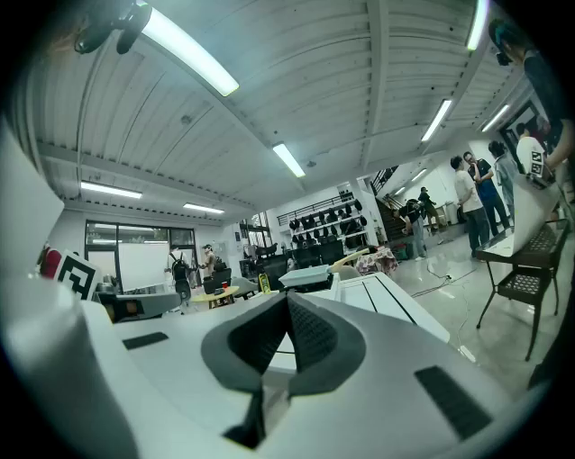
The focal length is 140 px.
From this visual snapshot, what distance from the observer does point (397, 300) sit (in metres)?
0.35

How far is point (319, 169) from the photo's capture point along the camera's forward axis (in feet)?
11.04

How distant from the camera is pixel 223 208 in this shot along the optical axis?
4.06 m

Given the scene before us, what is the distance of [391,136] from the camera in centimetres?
226.8

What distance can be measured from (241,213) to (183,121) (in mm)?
3615

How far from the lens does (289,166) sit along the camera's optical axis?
236.6cm

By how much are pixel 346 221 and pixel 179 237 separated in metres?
5.17

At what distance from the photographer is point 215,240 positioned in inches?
184.77

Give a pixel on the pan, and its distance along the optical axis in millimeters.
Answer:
(306, 277), 482 millimeters

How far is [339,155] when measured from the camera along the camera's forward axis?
284.4 cm

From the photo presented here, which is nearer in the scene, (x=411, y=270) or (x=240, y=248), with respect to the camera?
(x=411, y=270)

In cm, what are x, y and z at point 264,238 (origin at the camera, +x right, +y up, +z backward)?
(-93.1, -34.8, -543.9)

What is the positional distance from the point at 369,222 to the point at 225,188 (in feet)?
12.23

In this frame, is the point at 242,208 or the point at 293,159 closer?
the point at 293,159

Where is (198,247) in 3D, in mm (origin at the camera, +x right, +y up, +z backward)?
(-3079, -620, -4214)

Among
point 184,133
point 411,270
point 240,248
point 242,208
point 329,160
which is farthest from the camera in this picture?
point 240,248

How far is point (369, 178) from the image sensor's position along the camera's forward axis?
543.5 centimetres

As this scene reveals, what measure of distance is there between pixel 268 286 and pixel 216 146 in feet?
7.30
